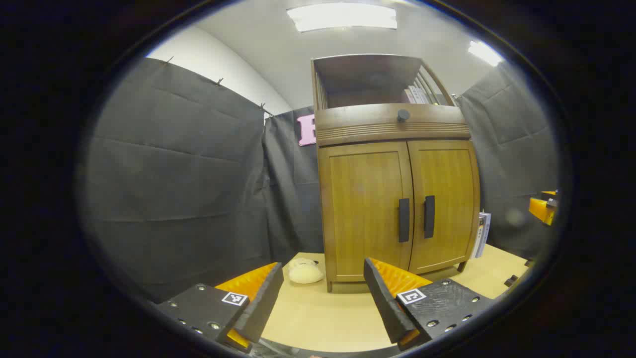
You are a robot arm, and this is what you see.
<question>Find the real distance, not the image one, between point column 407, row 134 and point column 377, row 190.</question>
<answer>217 mm</answer>
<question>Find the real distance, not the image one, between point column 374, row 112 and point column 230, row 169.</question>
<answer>901 mm</answer>
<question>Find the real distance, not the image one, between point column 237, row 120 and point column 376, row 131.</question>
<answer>1038 mm</answer>
